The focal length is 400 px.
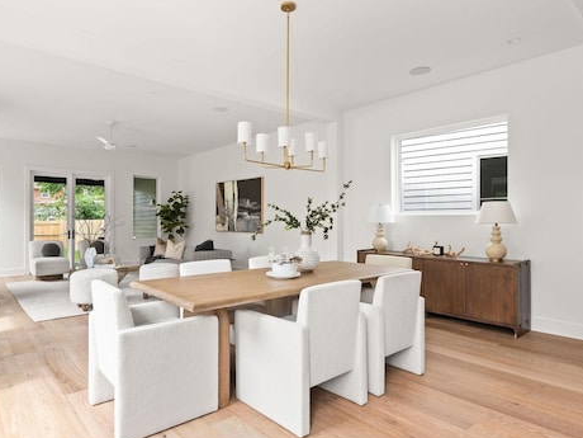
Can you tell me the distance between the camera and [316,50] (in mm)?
3836

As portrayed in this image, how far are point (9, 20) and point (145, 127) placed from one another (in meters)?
3.39

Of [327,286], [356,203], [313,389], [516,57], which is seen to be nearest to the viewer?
[327,286]

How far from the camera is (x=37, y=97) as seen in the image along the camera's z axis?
4.64 m

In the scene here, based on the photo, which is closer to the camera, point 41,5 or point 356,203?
point 41,5

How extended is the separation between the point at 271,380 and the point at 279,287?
1.73 ft

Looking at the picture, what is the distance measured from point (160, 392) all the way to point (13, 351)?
2008 mm

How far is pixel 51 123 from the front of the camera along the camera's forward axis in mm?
5940

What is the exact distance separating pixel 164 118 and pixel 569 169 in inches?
196

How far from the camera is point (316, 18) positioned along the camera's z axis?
3.23 meters

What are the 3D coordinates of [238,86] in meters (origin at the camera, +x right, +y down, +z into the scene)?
(-0.64, -1.56, 4.67)

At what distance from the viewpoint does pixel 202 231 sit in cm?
879

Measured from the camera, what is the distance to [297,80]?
4627mm

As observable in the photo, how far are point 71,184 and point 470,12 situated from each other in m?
7.62

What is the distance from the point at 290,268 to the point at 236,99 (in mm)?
2657

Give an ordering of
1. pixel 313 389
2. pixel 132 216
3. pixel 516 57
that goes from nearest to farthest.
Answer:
pixel 313 389 < pixel 516 57 < pixel 132 216

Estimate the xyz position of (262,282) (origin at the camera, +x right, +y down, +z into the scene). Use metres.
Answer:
(-0.19, 0.42, 2.61)

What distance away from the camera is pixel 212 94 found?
4.44 meters

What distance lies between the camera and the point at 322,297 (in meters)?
2.15

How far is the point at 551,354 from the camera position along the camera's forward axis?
348 cm

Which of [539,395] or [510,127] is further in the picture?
[510,127]

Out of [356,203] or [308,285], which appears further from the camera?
[356,203]

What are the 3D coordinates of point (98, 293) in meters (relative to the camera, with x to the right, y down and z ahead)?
(-1.07, 0.41, 2.12)
